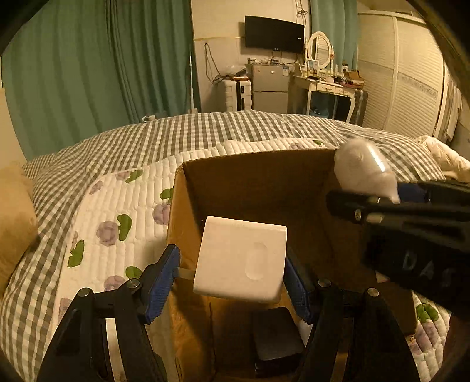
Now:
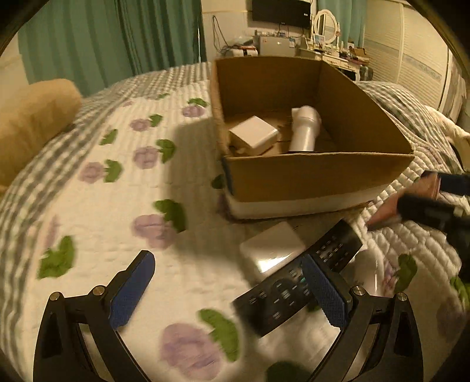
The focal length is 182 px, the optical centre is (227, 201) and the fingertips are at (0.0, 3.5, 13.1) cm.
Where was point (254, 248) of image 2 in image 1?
out of view
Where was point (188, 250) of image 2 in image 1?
out of view
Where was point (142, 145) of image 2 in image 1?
[110, 271]
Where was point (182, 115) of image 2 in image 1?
[153, 221]
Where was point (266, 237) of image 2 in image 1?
out of view
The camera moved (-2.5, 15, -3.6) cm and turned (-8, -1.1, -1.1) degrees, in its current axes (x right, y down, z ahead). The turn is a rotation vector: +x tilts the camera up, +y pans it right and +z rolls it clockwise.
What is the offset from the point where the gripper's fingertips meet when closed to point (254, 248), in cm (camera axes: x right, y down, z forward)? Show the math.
In image 1: out of view, so can't triangulate
Depth ≈ 15.9 cm
Right of the camera = (x - centre x) · depth / focal length = (254 - 227) · 15.9 / 182 = 2.4 cm
Down from the camera = (y - centre y) · depth / focal length = (248 - 201) · 15.9 / 182 = 4.1 cm
Offset = (right, down, depth) - fingertips = (2.4, 4.1, 15.9) - (0.0, 3.5, 13.1) = (2.4, 0.6, 2.8) cm
Between the fingers? no
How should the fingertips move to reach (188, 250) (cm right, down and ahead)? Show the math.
In image 1: out of view, so can't triangulate
Depth ≈ 16.3 cm
Right of the camera ≈ -3.7 cm
Down from the camera ≈ 4.6 cm
Offset = (right, down, depth) - fingertips = (-3.7, 4.6, 16.3) - (0.0, 3.5, 13.1) = (-3.7, 1.1, 3.2) cm
Between the fingers? no
